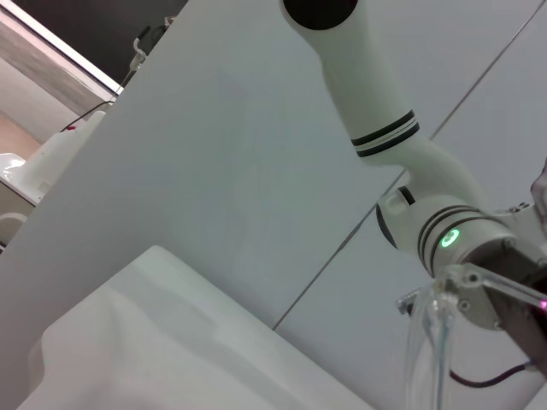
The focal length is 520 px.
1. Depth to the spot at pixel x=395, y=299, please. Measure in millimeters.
757
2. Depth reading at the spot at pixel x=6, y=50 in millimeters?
4196
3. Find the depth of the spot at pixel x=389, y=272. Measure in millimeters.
751
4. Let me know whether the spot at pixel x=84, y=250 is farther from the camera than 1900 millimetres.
No.
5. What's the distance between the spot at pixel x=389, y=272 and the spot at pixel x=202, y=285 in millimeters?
269
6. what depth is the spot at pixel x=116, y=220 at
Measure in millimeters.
745
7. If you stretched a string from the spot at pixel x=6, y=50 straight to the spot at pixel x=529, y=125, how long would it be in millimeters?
4459
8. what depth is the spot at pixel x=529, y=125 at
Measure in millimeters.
706
